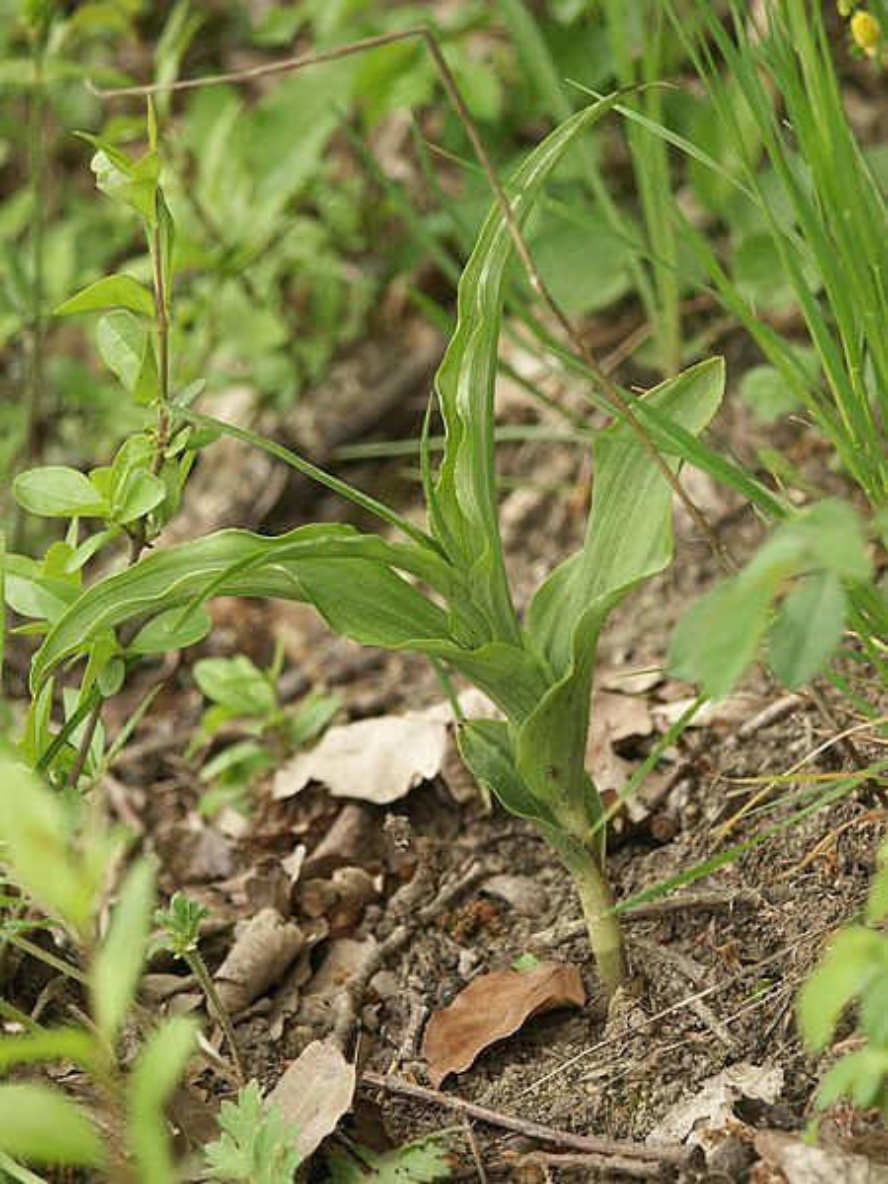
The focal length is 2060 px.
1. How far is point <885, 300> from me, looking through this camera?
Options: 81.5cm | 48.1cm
48.1cm
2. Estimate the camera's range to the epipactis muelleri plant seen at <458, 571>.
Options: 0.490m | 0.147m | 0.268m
0.490m
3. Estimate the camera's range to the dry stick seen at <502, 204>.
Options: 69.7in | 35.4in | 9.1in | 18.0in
18.0in
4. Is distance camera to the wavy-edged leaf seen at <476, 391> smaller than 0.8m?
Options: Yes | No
Yes
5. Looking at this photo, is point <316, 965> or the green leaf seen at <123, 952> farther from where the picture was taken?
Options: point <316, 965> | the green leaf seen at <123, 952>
point <316, 965>
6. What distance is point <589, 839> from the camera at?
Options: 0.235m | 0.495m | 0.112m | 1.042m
0.495m
